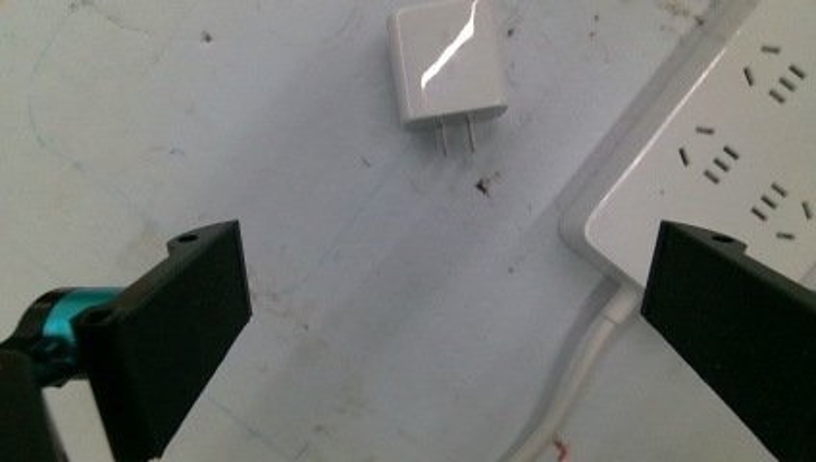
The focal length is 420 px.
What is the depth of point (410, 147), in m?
0.20
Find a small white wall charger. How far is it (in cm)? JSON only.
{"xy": [445, 60], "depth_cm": 17.4}
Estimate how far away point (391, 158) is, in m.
0.20
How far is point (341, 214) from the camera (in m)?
0.21
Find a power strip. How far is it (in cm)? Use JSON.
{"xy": [709, 168], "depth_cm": 17.3}
